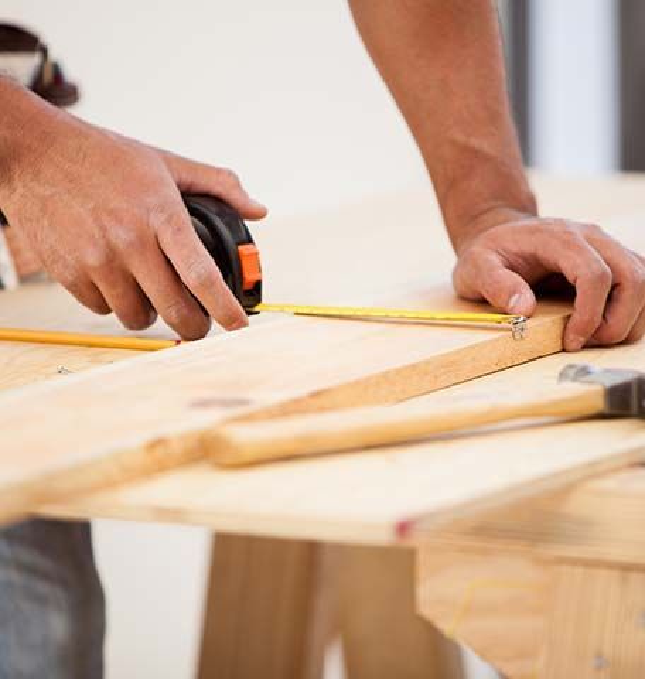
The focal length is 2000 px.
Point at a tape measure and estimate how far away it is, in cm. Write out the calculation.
Pixel: (249, 275)
Endpoints: (193, 224), (521, 337)
Size in the image = sqrt((521 - 193)**2 + (337 - 224)**2) = 347 px
Actual size ~ 23.7 cm
Depth = focal length * actual size / size in the image = 2000 * 23.7 / 347 = 136.6 cm
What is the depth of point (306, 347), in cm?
126.7
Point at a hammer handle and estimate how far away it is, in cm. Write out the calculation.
Pixel: (389, 423)
Endpoints: (208, 446), (601, 395)
Size in the image = sqrt((601 - 208)**2 + (446 - 395)**2) = 396 px
Actual size ~ 21.6 cm
Depth = focal length * actual size / size in the image = 2000 * 21.6 / 396 = 109.1 cm
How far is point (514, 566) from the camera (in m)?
1.082
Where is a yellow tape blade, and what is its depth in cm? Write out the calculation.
Pixel: (398, 314)
Endpoints: (253, 309), (525, 320)
Size in the image = sqrt((525 - 253)**2 + (320 - 309)**2) = 272 px
Actual size ~ 18.2 cm
Depth = focal length * actual size / size in the image = 2000 * 18.2 / 272 = 133.8 cm
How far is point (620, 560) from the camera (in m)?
1.057
